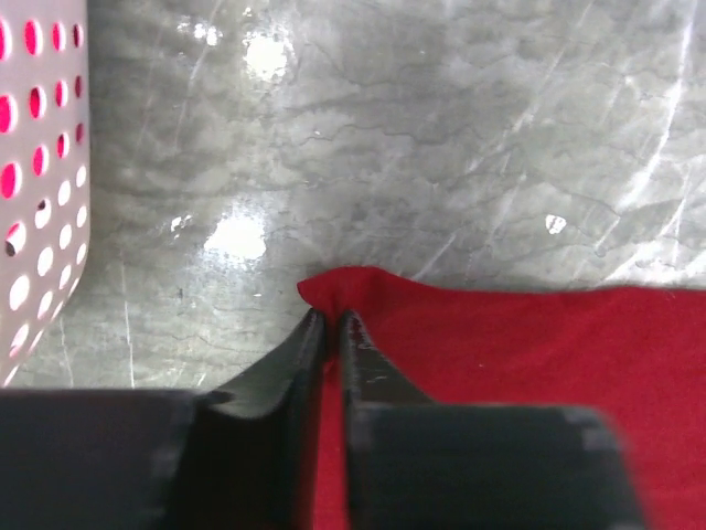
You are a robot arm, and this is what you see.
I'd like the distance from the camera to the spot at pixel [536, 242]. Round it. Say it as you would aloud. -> six inches
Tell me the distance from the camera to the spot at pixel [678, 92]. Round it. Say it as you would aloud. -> five inches
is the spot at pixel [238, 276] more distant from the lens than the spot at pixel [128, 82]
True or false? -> true
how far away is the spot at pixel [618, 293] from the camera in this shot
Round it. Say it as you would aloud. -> six inches
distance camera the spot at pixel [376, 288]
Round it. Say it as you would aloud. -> six inches
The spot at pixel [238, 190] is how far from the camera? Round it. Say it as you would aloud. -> five inches
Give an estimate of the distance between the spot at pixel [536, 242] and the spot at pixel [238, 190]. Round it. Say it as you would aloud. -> four inches
